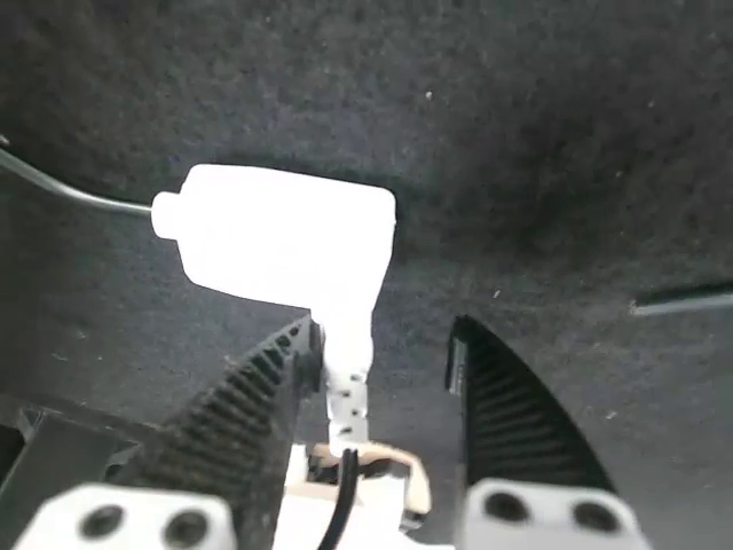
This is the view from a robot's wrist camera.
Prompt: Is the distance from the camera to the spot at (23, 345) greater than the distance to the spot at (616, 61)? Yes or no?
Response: Yes.

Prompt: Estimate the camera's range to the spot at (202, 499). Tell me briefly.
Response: The depth is 77 millimeters.

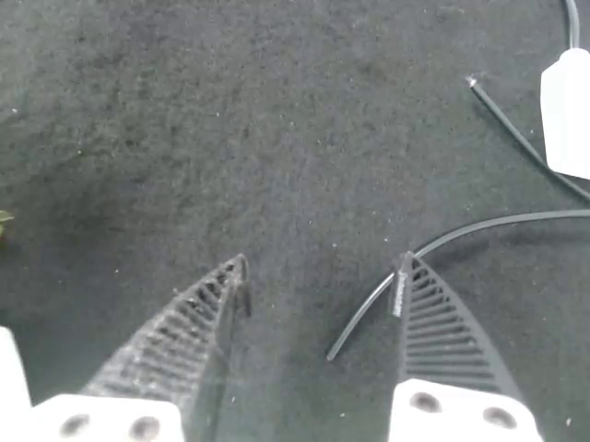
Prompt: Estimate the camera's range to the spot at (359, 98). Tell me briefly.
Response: The depth is 182 millimeters.

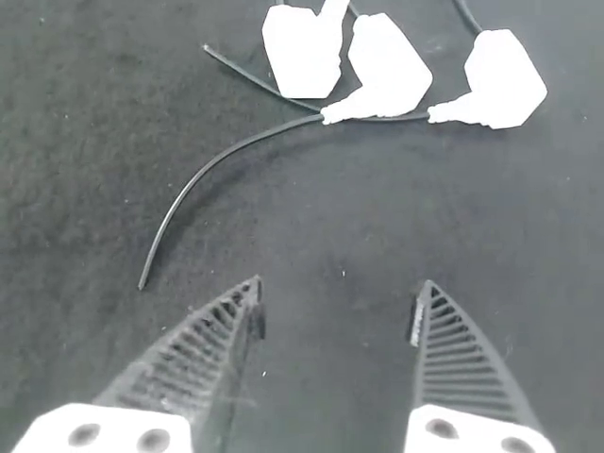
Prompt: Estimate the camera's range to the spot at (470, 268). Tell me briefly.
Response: The depth is 203 millimeters.

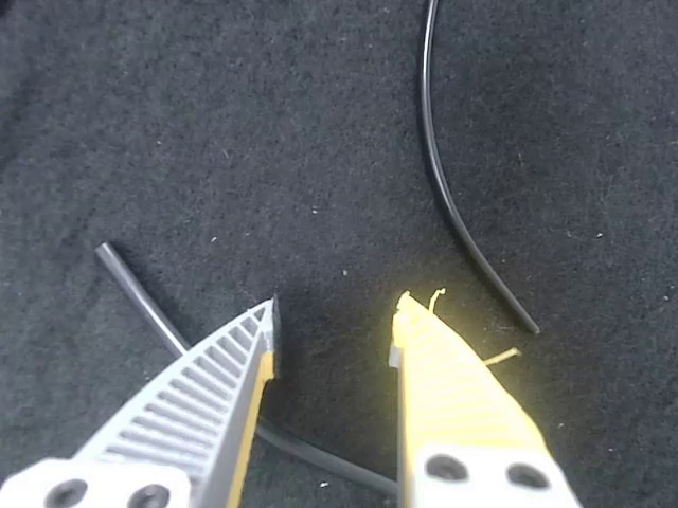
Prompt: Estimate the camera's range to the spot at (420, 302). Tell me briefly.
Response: The depth is 140 millimeters.

